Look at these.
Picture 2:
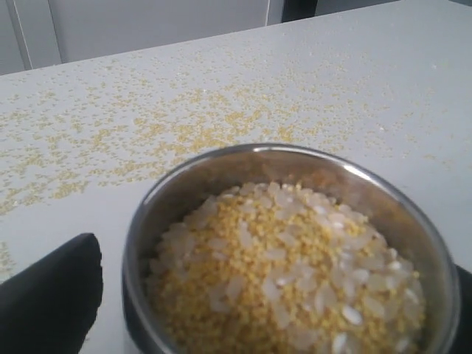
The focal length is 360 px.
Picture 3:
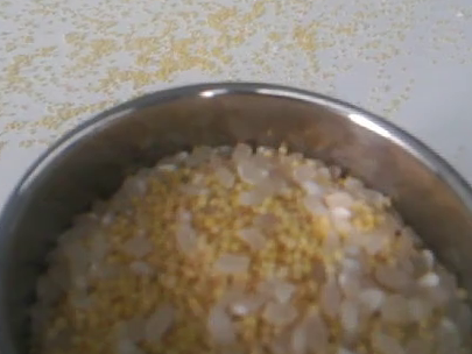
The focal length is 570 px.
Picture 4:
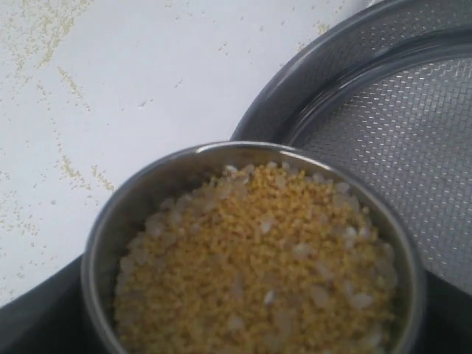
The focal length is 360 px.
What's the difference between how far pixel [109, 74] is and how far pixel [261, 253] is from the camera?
about 20.9 centimeters
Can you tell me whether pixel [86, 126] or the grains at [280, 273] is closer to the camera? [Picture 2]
the grains at [280, 273]
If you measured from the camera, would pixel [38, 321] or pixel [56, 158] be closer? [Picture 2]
pixel [38, 321]
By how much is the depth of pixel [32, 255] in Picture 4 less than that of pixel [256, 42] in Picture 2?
9.0 centimeters
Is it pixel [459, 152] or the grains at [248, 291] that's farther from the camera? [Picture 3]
pixel [459, 152]
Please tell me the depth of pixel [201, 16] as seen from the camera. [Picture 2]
about 86.8 centimeters
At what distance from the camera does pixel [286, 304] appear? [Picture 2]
about 7.1 centimeters
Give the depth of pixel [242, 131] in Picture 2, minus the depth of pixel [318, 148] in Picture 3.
14.1 centimeters
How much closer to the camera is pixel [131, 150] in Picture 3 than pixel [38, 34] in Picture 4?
25.4 centimeters
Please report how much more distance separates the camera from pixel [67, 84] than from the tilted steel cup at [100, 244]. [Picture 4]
about 23.6 centimeters
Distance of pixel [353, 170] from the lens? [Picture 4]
about 17.7 centimeters
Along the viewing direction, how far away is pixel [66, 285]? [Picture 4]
about 7.4 centimeters
